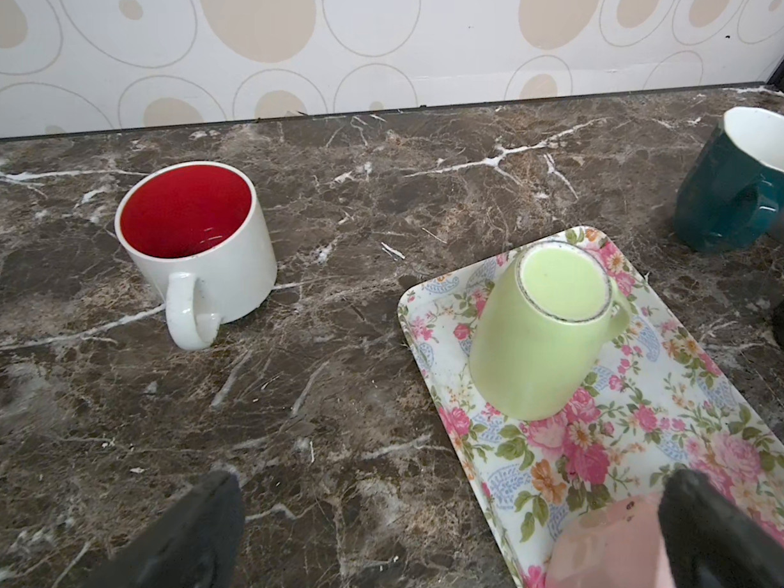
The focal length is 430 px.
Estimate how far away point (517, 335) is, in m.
0.249
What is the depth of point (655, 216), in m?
0.452
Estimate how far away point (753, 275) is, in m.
0.417
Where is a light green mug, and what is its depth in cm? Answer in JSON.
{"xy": [559, 308], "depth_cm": 23.9}
